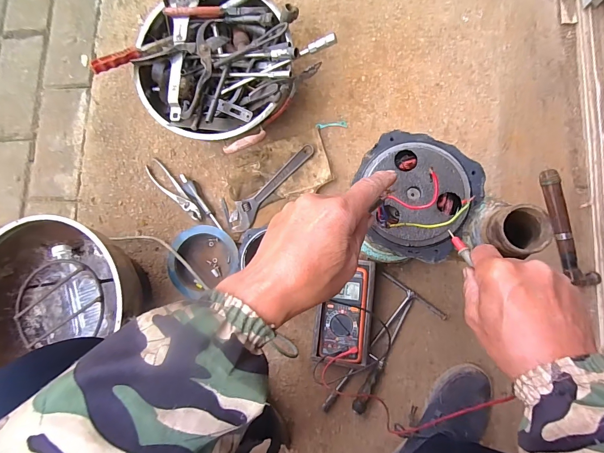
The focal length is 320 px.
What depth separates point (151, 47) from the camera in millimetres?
653

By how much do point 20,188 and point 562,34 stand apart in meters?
1.395

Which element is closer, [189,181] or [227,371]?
[227,371]

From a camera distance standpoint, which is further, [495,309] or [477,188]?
[477,188]

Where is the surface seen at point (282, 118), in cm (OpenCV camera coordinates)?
(-4.6, -25.1, 75.5)

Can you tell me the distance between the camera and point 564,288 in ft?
0.826

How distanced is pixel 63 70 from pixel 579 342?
114.7 cm

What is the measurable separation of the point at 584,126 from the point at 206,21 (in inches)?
34.38

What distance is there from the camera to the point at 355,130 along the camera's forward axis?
2.409 feet

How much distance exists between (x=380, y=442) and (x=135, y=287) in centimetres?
56.6

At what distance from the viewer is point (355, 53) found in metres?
0.757

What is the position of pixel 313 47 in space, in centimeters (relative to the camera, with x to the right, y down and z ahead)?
(2.1, -31.5, 56.9)

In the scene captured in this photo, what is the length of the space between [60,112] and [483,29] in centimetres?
105.1

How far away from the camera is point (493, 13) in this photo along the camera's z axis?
0.733m

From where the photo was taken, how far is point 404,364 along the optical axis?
2.167 ft

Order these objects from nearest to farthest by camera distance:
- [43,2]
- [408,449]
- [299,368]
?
[408,449], [299,368], [43,2]

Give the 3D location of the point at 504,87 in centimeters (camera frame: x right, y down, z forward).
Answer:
(44.3, -30.3, 70.9)

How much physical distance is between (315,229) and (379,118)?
56.5cm

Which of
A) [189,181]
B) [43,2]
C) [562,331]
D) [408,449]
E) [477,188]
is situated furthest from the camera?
[43,2]

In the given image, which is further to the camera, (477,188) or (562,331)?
(477,188)

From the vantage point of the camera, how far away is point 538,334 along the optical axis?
9.30 inches

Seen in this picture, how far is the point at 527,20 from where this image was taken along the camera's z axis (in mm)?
752

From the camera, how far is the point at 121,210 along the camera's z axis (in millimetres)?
790
